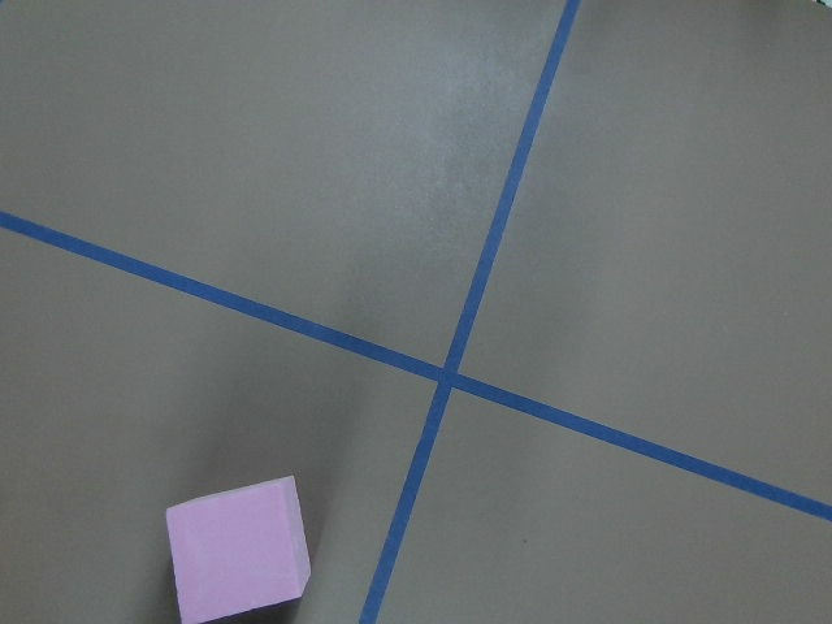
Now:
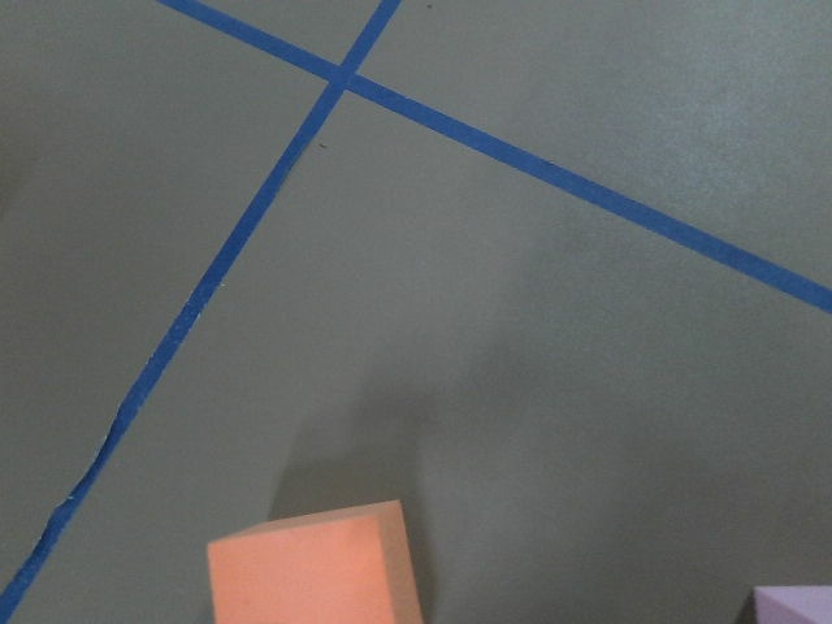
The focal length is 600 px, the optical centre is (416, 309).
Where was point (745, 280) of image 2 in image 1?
[189, 299]
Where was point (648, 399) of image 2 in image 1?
[126, 389]
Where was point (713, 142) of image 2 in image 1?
[166, 206]
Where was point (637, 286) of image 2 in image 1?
[117, 312]
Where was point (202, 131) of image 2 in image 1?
out of view
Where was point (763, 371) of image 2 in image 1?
[201, 357]
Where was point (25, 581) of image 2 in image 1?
out of view
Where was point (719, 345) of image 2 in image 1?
[172, 344]
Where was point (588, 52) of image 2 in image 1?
[78, 147]
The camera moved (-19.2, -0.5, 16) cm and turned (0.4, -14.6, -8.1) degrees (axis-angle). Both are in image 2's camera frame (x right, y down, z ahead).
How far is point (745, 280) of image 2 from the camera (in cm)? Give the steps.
Match in image 1: (189, 299)
Lens distortion: small
With the camera's turn undone = (189, 299) rotated by (-0.4, 14.6, 8.1) degrees = (354, 284)
Disparity in x = 354 - 745 = -391 px
Pixels from centre = 354 - 416 = -62 px
Depth = (focal length × move right - pixels from centre × move ahead) / disparity = (600 × (-19.2) - (-62) × 16) / (-391) = (-11520 - (-992)) / (-391) = -10528 / (-391) = 26.9 cm
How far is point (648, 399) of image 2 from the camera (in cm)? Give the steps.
Match in image 1: (126, 389)
Lens distortion: small
With the camera's turn undone = (126, 389) rotated by (-0.4, 14.6, 8.1) degrees = (289, 358)
Disparity in x = 289 - 648 = -359 px
Pixels from centre = 289 - 416 = -127 px
Depth = (focal length × move right - pixels from centre × move ahead) / disparity = (600 × (-19.2) - (-127) × 16) / (-359) = (-11520 - (-2032)) / (-359) = -9488 / (-359) = 26.4 cm
